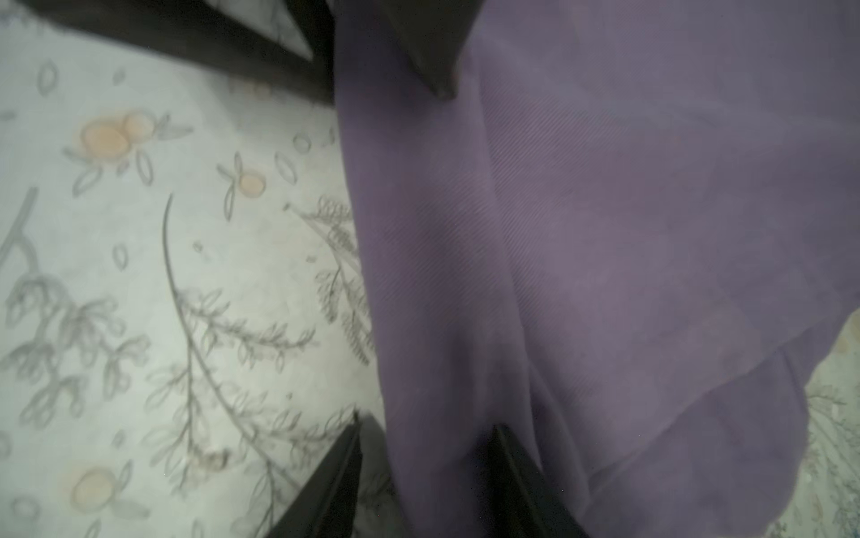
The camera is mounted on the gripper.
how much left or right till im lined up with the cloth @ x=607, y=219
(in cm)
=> 6.7 centimetres right
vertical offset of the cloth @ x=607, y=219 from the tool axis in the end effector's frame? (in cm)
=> 5.3 centimetres up
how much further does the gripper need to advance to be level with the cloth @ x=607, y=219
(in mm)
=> 47 millimetres
